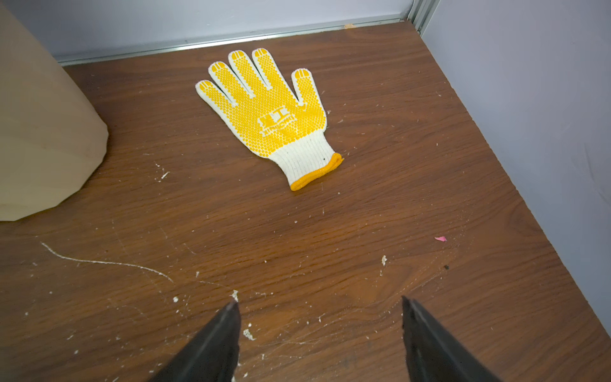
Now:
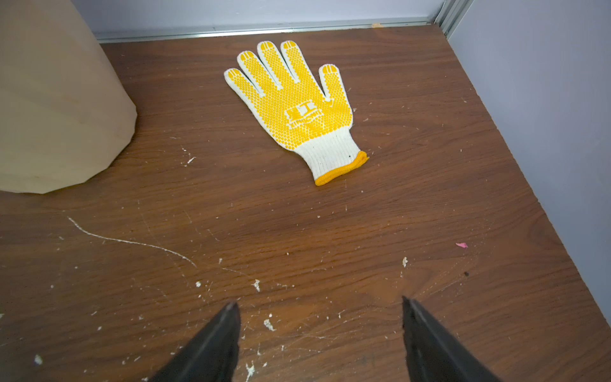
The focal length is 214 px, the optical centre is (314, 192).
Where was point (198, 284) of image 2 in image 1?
[175, 299]
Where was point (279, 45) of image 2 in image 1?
[250, 53]
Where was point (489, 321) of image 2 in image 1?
[471, 312]
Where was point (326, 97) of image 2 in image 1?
[299, 102]
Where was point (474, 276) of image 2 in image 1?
[454, 268]
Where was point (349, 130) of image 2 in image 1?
[324, 133]
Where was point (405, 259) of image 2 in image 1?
[384, 257]
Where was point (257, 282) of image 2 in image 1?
[235, 292]
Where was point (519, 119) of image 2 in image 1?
[494, 109]
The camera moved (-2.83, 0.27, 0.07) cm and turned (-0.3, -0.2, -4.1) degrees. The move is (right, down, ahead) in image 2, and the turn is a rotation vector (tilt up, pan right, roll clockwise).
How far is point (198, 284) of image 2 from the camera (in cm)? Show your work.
Same point in image 1: (175, 299)
Lens distortion: small, but non-square pixels can throw off triangulation
Depth by eye ≈ 21.3 cm
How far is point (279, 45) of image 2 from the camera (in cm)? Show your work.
Same point in image 1: (250, 53)
Lens distortion: small, but non-square pixels can throw off triangulation
Depth by eye ≈ 33.6 cm
